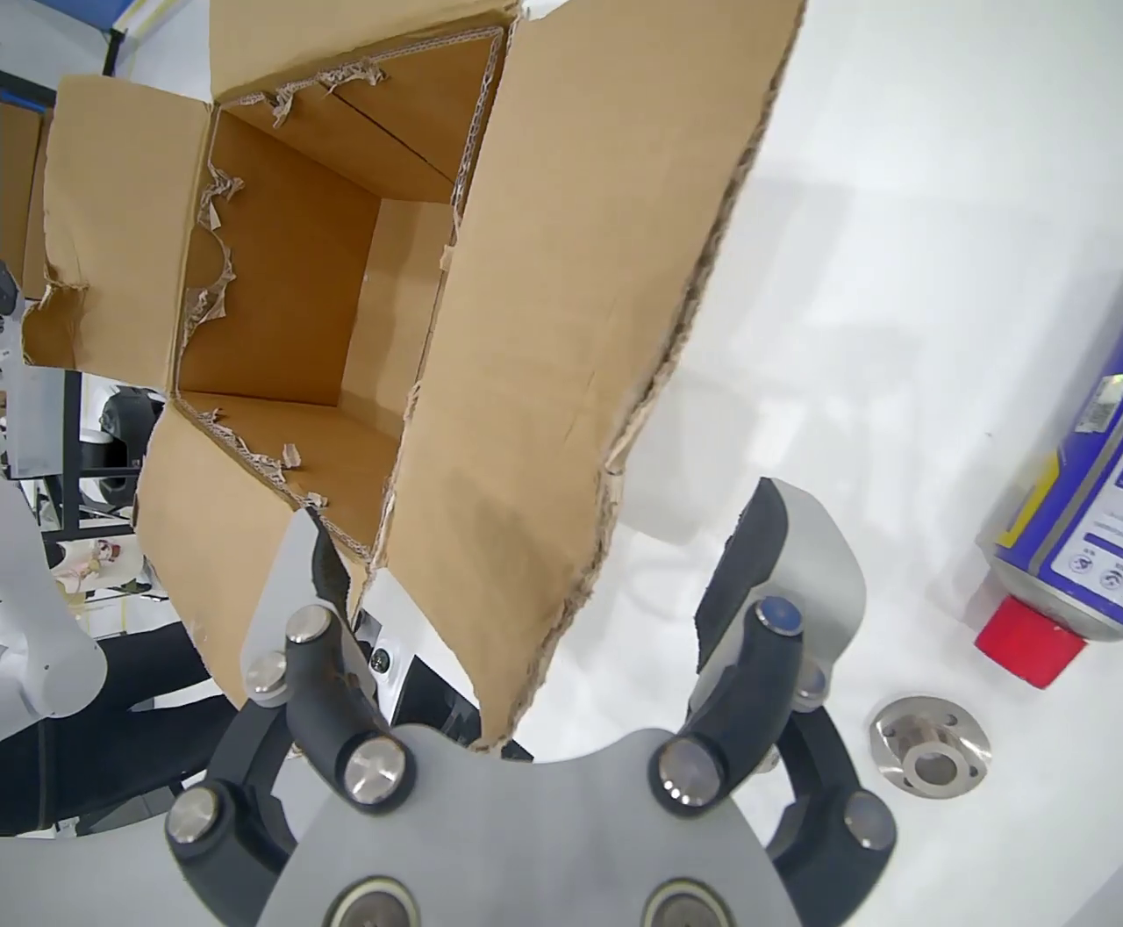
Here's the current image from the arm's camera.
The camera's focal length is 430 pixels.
Width-wise, the small metal flange near <930, 748> comes in at 2.2 inches.
The distance between the lens and the box near <399, 269> is 16.5 inches.
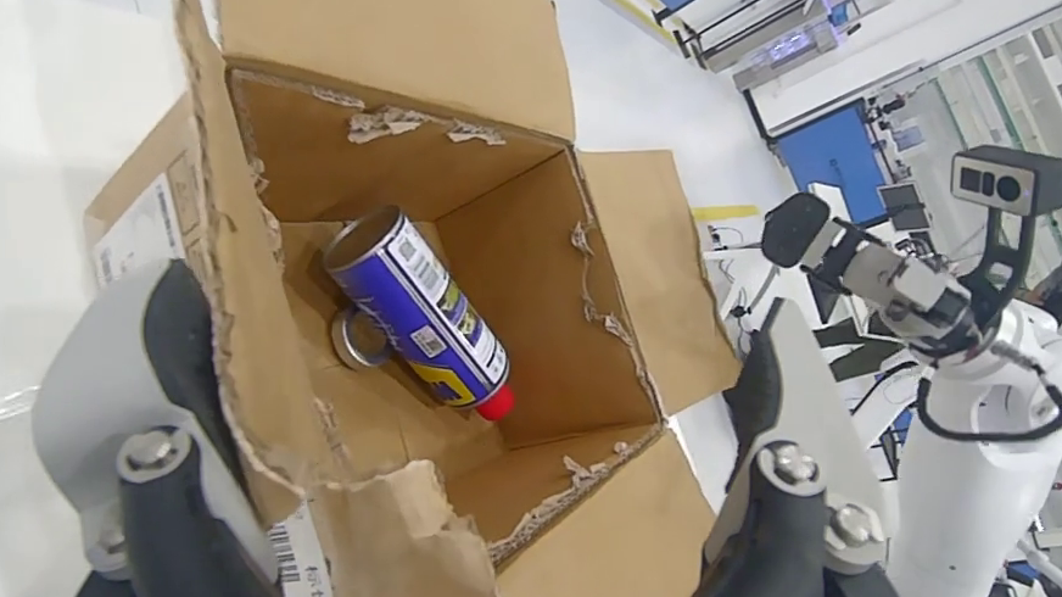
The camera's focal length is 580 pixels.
Width-wise, the can near <383, 262> comes in at 2.5 inches.
The distance between the lens and the can near <383, 262> is 15.1 inches.
